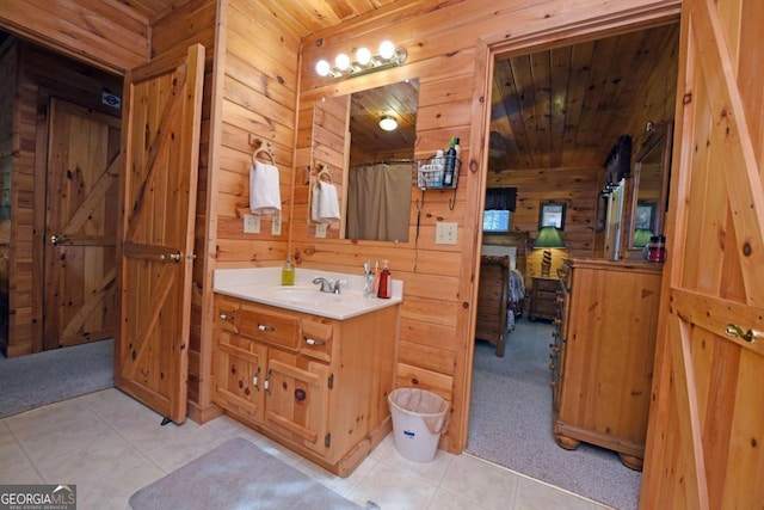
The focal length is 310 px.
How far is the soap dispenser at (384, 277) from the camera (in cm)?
173.7
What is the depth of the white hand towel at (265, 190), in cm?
187.0
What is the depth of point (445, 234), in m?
1.66
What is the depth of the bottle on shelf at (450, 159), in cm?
158.4
